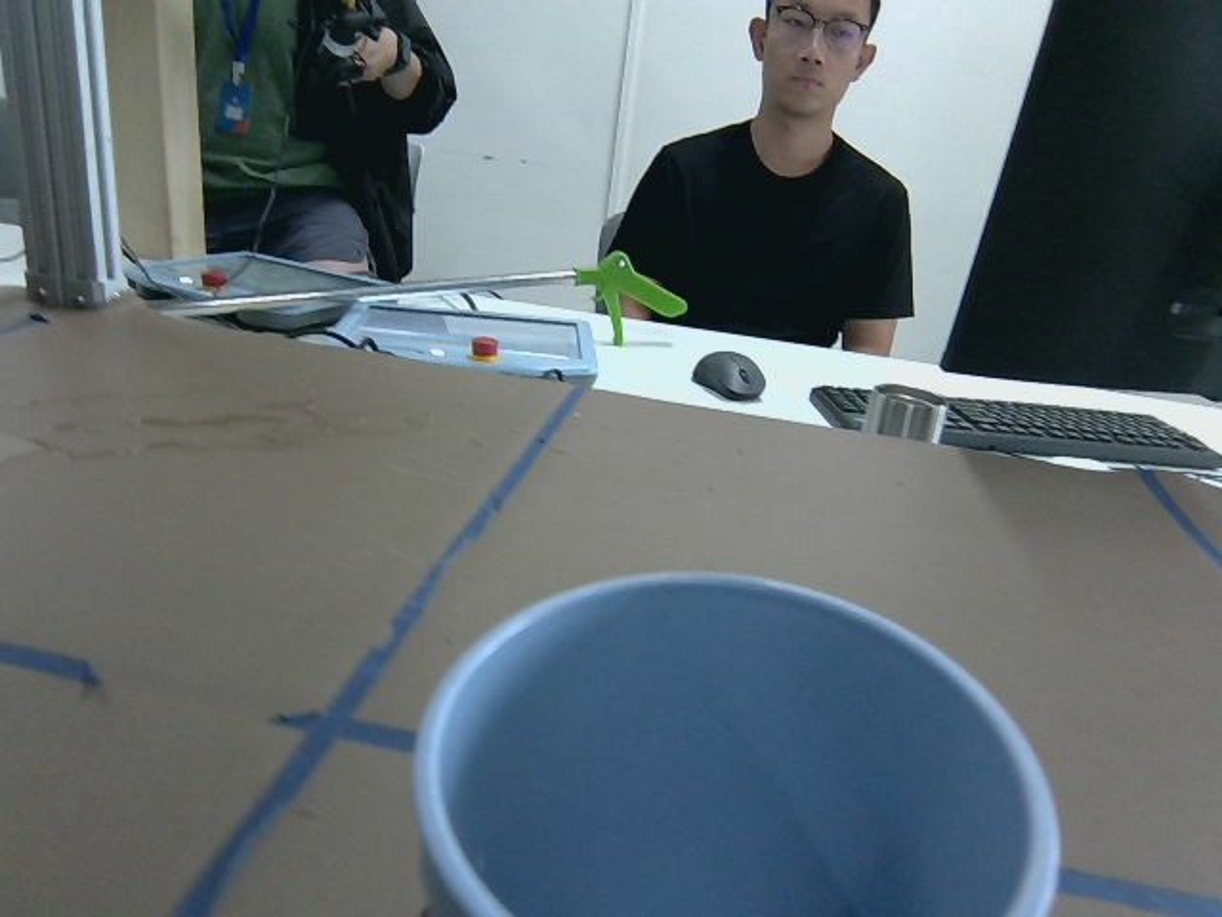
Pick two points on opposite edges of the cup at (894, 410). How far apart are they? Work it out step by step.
True size ≈ 6.9 cm
Edges: (867, 405), (944, 420)
Size in the image = sqrt((944 - 867)^2 + (420 - 405)^2) = 78 px
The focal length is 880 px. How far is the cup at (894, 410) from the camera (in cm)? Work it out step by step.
Distance from the camera = focal length * true size / size in the image = 880 * 6.9 / 78 = 77.8 cm
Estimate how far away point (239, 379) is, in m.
0.684
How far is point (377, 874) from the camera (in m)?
0.258
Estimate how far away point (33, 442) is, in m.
0.535
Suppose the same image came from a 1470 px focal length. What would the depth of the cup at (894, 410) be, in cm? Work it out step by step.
Distance from the camera = focal length * true size / size in the image = 1470 * 6.9 / 78 = 130.0 cm
